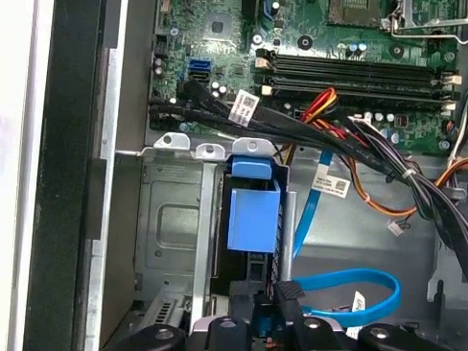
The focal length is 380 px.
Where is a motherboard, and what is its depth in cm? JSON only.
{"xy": [281, 9], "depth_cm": 30.9}
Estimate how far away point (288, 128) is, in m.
0.23
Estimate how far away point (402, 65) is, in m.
0.30
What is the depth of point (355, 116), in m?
0.29
